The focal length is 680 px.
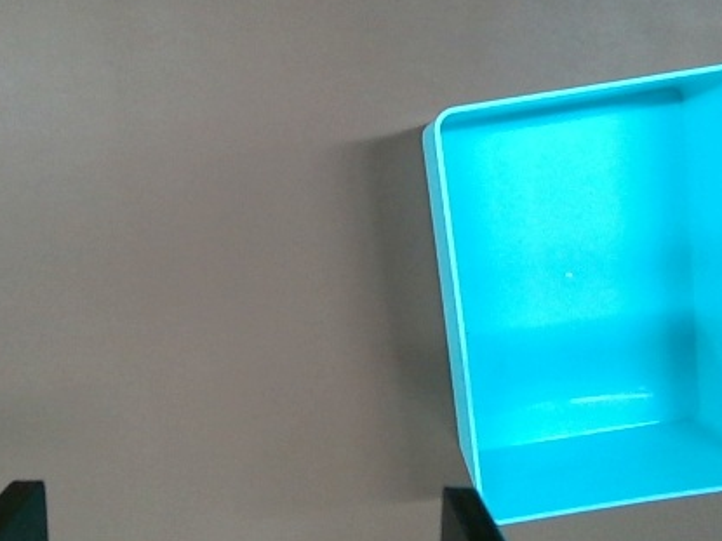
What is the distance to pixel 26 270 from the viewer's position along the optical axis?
1.840ft

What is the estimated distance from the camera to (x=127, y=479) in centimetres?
60.7

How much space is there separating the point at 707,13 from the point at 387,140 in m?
0.285

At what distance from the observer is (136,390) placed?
1.941 ft

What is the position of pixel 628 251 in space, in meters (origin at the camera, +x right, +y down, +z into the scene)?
(0.233, -0.017, 0.615)

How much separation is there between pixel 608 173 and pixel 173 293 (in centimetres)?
39.0

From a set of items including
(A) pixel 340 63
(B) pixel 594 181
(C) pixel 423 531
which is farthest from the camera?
(C) pixel 423 531

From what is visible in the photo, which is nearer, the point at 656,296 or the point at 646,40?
the point at 646,40

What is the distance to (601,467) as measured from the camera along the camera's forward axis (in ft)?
1.945

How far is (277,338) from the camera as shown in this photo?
0.596 m

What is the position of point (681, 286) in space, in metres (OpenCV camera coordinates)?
(0.283, 0.013, 0.626)

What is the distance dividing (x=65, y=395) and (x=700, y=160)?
585 millimetres

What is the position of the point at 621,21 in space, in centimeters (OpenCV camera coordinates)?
(21.6, -20.7, 57.5)

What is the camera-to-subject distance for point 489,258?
0.602m

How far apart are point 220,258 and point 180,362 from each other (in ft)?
0.334

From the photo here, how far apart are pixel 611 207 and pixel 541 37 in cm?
15.8

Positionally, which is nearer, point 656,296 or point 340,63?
point 340,63

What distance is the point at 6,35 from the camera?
1.713 feet

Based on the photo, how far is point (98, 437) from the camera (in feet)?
1.957

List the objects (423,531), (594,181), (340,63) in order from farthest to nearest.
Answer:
1. (423,531)
2. (594,181)
3. (340,63)

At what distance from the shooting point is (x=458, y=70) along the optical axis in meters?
0.568

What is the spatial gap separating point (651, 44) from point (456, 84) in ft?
0.545
